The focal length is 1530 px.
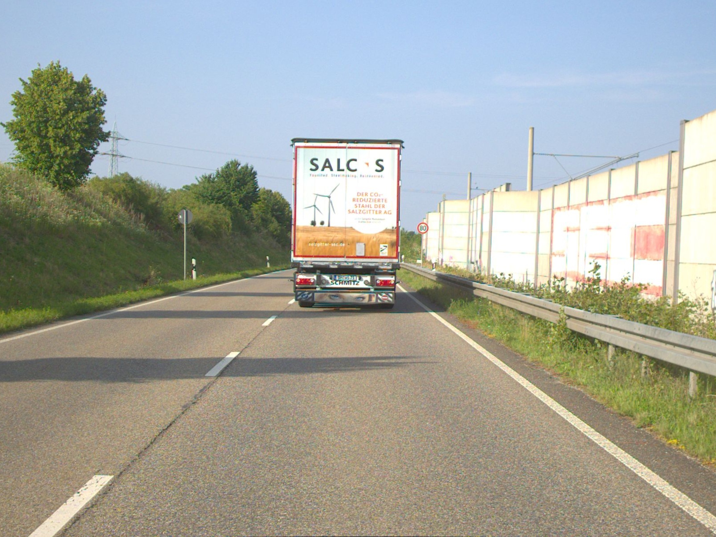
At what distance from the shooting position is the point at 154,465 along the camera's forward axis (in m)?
10.4

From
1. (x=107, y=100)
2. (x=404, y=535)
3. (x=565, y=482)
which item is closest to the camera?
(x=404, y=535)

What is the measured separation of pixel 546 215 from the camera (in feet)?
242

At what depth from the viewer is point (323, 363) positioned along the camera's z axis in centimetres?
2002

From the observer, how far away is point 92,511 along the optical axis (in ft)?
28.3

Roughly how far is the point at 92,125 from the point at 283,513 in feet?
210

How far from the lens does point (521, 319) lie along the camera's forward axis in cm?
2801

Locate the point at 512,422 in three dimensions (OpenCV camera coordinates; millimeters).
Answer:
(1364, 1350, 13572)

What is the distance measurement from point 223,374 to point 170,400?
10.1 feet

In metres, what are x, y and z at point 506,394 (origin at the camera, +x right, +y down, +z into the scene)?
(1.56, 1.32, 16.19)

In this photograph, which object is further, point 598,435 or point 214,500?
point 598,435

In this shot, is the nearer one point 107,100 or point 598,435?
point 598,435

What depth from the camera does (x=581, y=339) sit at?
2137cm

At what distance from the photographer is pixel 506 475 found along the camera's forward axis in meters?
10.4

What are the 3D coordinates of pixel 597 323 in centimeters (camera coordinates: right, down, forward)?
(309, 70, 1975)

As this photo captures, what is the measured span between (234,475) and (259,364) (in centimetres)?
945

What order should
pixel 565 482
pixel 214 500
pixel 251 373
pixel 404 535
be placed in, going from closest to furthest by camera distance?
pixel 404 535
pixel 214 500
pixel 565 482
pixel 251 373

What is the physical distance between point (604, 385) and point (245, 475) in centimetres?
686

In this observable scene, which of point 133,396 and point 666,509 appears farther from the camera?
point 133,396

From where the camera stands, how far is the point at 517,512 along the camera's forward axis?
8.78m

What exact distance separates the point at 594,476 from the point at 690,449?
159 cm

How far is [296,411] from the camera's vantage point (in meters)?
14.1

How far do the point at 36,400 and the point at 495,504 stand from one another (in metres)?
6.47
